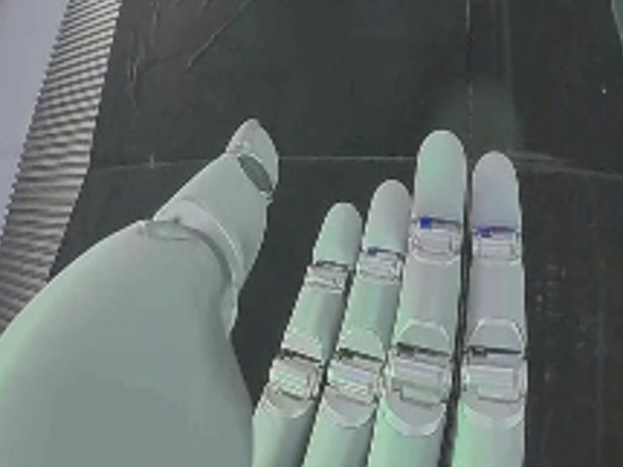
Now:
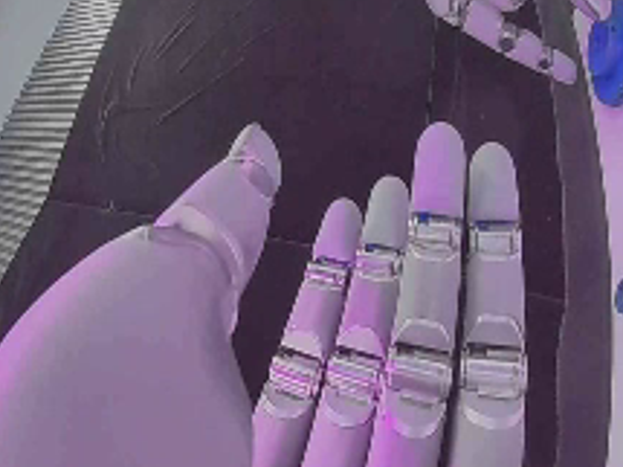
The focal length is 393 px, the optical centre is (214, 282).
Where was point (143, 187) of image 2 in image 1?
[182, 134]
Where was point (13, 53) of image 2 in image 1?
[32, 35]
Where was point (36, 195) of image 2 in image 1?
[78, 167]
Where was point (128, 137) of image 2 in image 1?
[162, 86]
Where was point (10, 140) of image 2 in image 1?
[44, 120]
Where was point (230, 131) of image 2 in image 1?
[265, 57]
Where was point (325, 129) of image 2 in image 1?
[363, 34]
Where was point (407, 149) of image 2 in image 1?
[449, 40]
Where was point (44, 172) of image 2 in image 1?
[83, 142]
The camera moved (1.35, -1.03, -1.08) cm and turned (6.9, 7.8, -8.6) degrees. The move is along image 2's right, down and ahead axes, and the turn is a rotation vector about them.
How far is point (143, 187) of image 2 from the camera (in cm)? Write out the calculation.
Same point in image 1: (182, 134)
Lens distortion: too large to triangulate
Depth by eye ≈ 103.1 cm
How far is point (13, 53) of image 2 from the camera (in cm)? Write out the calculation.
Same point in image 1: (32, 35)
Lens distortion: too large to triangulate
Depth by eye ≈ 175.3 cm
